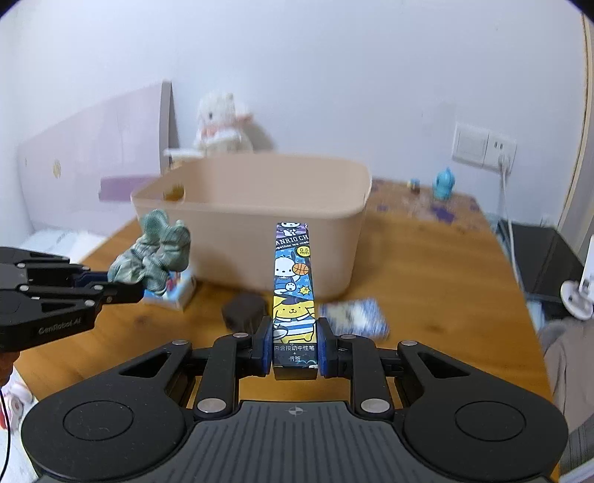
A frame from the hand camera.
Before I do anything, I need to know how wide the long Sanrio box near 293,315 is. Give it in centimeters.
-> 2.0 cm
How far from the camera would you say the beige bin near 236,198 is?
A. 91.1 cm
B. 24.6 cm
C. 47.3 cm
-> C
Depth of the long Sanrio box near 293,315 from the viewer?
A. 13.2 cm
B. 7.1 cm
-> A
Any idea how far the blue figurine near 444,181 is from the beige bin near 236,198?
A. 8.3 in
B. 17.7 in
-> B
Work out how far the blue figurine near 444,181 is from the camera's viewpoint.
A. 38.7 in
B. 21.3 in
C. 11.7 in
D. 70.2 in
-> B
